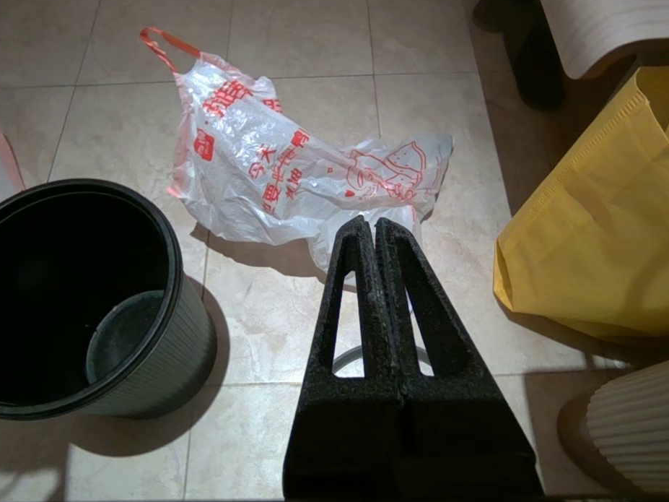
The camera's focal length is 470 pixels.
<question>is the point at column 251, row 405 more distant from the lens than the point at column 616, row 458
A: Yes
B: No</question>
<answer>A: Yes</answer>
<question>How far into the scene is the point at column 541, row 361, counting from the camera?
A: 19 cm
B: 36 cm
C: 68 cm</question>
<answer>C: 68 cm</answer>
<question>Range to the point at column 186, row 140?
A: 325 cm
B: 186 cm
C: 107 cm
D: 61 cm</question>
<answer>D: 61 cm</answer>
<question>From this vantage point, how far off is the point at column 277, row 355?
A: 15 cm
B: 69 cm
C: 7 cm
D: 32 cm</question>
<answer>B: 69 cm</answer>
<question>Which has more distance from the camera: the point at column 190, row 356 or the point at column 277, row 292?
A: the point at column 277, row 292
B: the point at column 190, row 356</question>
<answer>A: the point at column 277, row 292</answer>
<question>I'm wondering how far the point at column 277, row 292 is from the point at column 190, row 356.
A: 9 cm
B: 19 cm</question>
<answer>B: 19 cm</answer>
